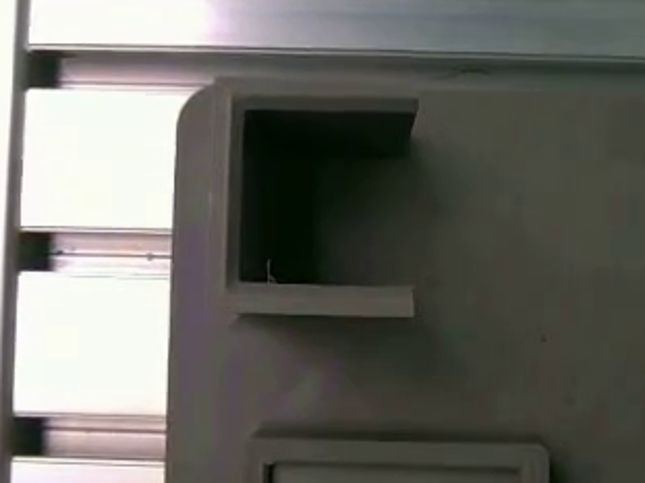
**Question:** Camera distance of the spot at [36, 403]?
**Answer:** about 7 inches

**Question:** Camera distance of the spot at [125, 166]?
**Answer:** about 7 inches

**Question:** Is the distance from the camera to the spot at [475, 457] smaller than the distance from the camera to the spot at [7, 293]? Answer yes or no.
**Answer:** yes

**Question:** What is the distance between the spot at [7, 293] and the spot at [446, 129], measured point to point?
**Answer:** about 4 inches

**Question:** The spot at [225, 177] or the spot at [241, 446], farther from camera?
**Answer:** the spot at [241, 446]

